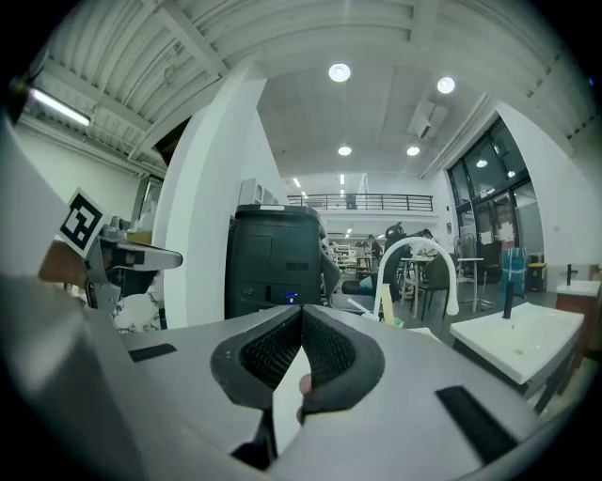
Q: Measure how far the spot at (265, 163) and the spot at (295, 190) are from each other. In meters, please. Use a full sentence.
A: The real-world distance between the spot at (265, 163) and the spot at (295, 190) is approximately 3.94 m.
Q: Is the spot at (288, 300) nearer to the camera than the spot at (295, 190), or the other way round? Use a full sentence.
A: Between the spot at (295, 190) and the spot at (288, 300), the lens is nearest to the spot at (288, 300).
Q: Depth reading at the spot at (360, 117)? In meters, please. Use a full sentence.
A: The camera is separated from the spot at (360, 117) by 3.79 m.
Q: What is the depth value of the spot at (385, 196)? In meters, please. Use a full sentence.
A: The spot at (385, 196) lies at roughly 5.54 m from the camera.
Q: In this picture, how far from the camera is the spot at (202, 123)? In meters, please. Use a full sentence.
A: The estimated depth of the spot at (202, 123) from the camera is 0.61 m.
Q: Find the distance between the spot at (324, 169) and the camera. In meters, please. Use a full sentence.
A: By my estimate, the spot at (324, 169) is 6.22 m from the camera.
